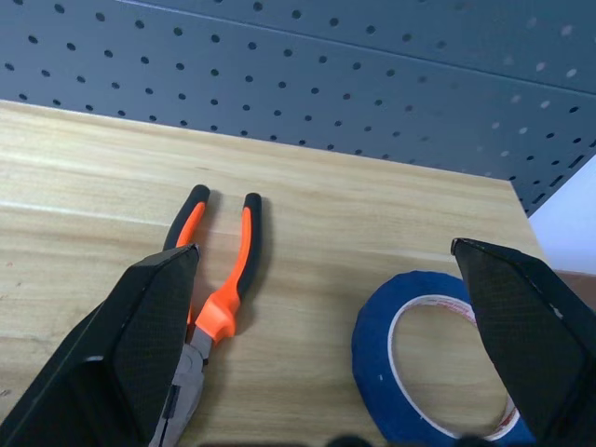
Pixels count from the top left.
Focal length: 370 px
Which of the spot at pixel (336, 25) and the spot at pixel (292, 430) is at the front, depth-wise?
The spot at pixel (292, 430).

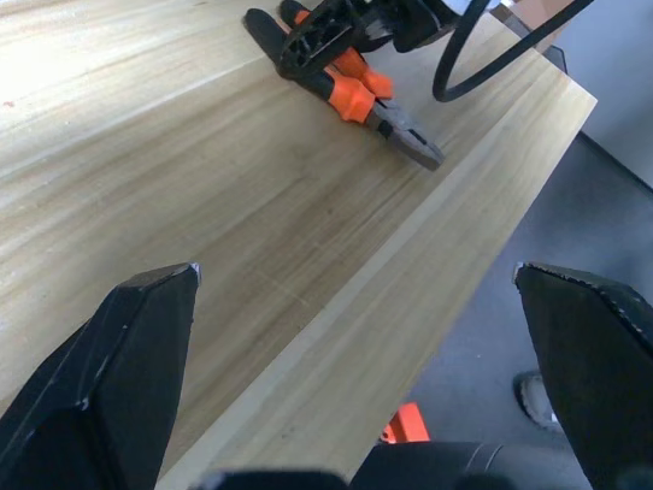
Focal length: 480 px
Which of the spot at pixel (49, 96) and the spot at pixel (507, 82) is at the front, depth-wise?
The spot at pixel (49, 96).

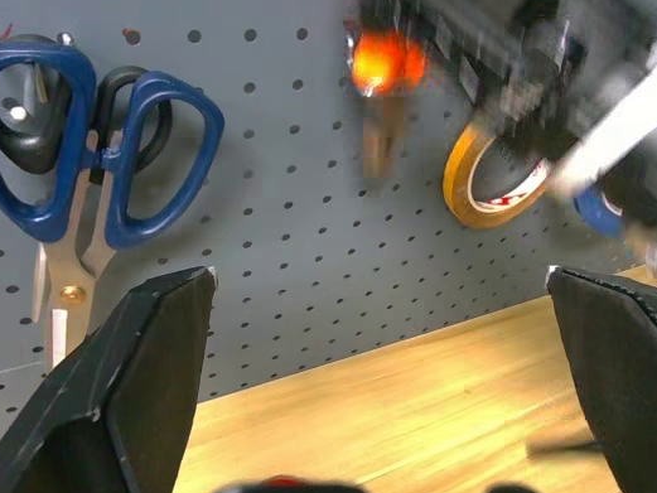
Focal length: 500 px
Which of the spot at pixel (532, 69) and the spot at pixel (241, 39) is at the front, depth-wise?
The spot at pixel (532, 69).

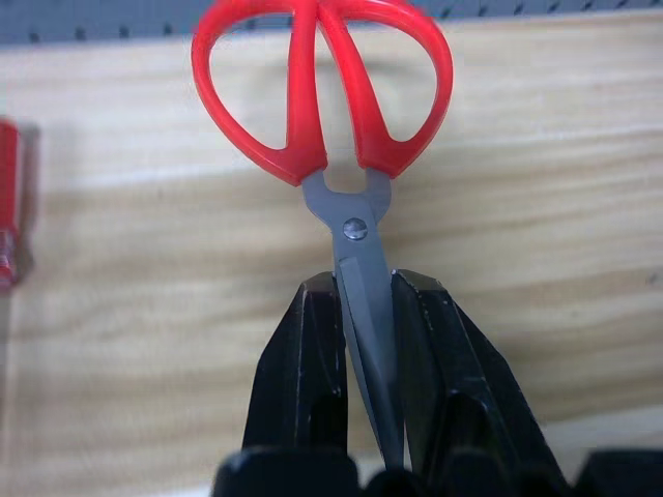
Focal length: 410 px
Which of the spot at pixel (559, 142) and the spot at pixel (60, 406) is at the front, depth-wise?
The spot at pixel (60, 406).

